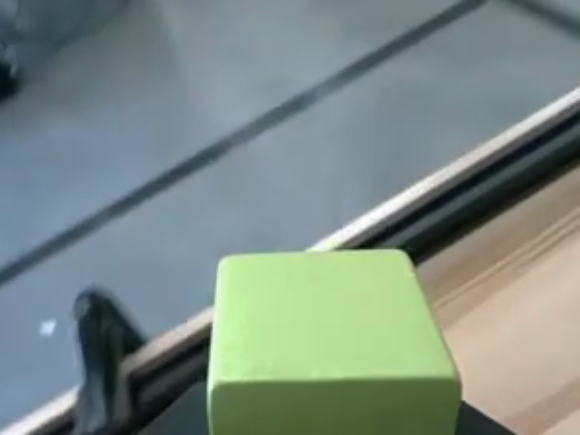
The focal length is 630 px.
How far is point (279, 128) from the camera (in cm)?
186.8
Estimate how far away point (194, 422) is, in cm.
8.7
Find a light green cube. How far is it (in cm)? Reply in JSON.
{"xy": [333, 379], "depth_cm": 7.2}
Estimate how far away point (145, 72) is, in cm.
230.8
